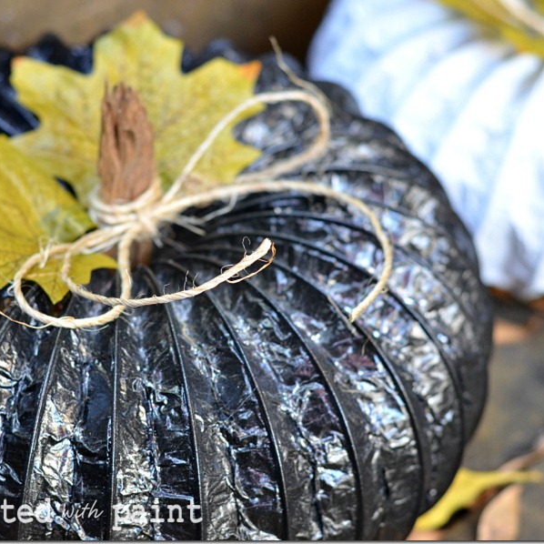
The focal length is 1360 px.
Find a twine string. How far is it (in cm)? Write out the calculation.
Pixel: (173, 209)
Edge pixels: (15, 294), (326, 149)
Apparent size = √((326 - 15)² + (294 - 149)²) = 343 px
Physical size ≈ 14.0 cm
Depth = focal length · physical size / apparent size = 1360 · 14.0 / 343 = 55.5 cm
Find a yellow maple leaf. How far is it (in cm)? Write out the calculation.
Pixel: (157, 94)
Edge pixels: (21, 103), (261, 106)
Apparent size = √((261 - 21)² + (106 - 103)²) = 240 px
Physical size ≈ 10.8 cm
Depth = focal length · physical size / apparent size = 1360 · 10.8 / 240 = 61.2 cm
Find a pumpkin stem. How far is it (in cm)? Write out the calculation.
Pixel: (125, 154)
Edge pixels: (120, 83), (135, 265)
Apparent size = √((135 - 120)² + (265 - 83)²) = 183 px
Physical size ≈ 7.3 cm
Depth = focal length · physical size / apparent size = 1360 · 7.3 / 183 = 54.3 cm
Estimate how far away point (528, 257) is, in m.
0.73
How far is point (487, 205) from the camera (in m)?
0.71
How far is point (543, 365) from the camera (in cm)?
75.9
